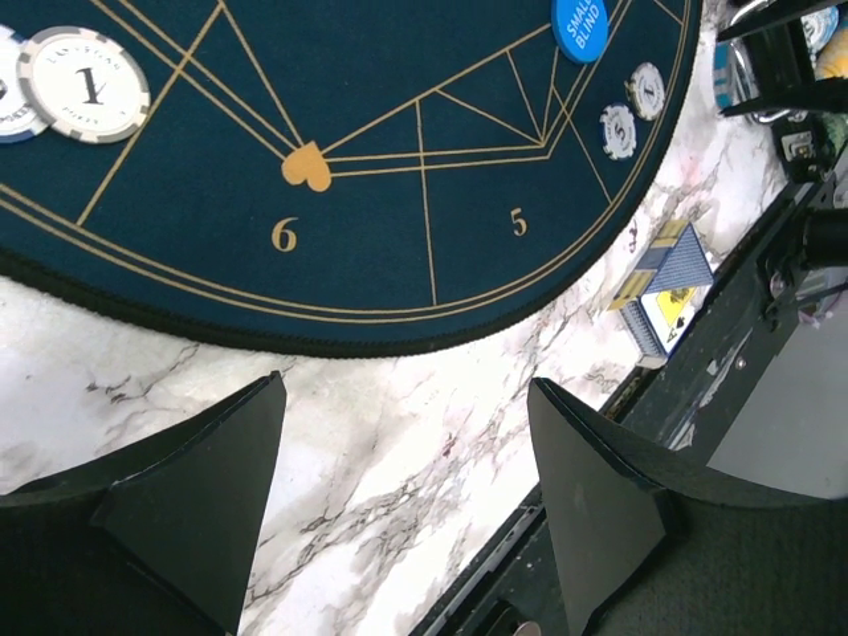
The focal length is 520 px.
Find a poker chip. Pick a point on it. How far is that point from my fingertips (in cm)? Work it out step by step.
Where the fingertips would meet: pixel (404, 390), depth ≈ 14.9 cm
Poker chip: pixel (81, 80), depth ≈ 18.6 cm
Ahead = object depth - fingertip depth = 18.6 - 14.9 = 3.7 cm
Right of the fingertips ≈ -11.9 cm
Down from the fingertips ≈ -10.8 cm
Total distance = sqrt(ahead^2 + right^2 + down^2) = sqrt(3.7^2 + (-11.9)^2 + (-10.8)^2) = 16.5 cm
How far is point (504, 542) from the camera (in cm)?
34.8
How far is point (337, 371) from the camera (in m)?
0.264
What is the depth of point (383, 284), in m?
0.270
